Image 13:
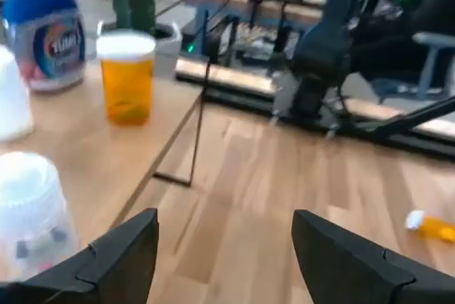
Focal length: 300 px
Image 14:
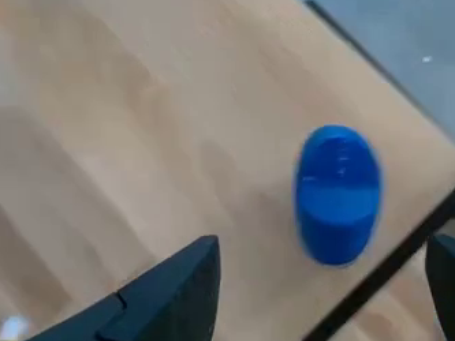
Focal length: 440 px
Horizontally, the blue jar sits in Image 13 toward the left.
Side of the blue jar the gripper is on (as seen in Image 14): left
